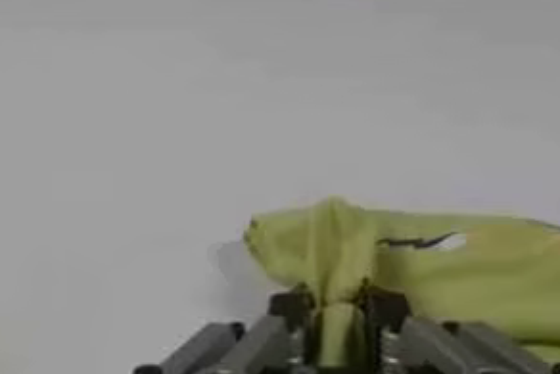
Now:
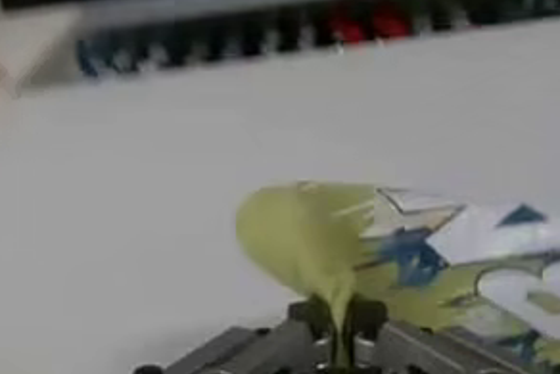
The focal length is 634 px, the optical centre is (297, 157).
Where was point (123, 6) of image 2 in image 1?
out of view
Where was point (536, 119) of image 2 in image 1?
[458, 68]
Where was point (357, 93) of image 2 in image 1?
[285, 15]
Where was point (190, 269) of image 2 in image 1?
[50, 141]
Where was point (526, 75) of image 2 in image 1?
[461, 29]
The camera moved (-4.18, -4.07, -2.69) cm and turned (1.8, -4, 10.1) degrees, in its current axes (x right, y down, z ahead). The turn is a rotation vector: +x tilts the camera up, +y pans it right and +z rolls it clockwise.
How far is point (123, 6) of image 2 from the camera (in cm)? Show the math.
Match in image 1: out of view, so can't triangulate
Depth by eye ≈ 105.8 cm
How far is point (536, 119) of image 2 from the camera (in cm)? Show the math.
Match in image 1: (458, 68)
Lens distortion: small
Corrected for the turn = (458, 68) rotated by (-1.8, 4, -10.1) degrees = (488, 55)
Parallax in y = 55 − 119 = -64 px
Pixels from centre = 55 − 157 = -102 px
Depth = (focal length × move down − pixels from centre × move ahead) / parallax = (634 × (-4.07) − (-102) × (-2.69)) / (-64) = (-2580.38 − 274.38) / (-64) = -2854.76 / (-64) = 44.6 cm
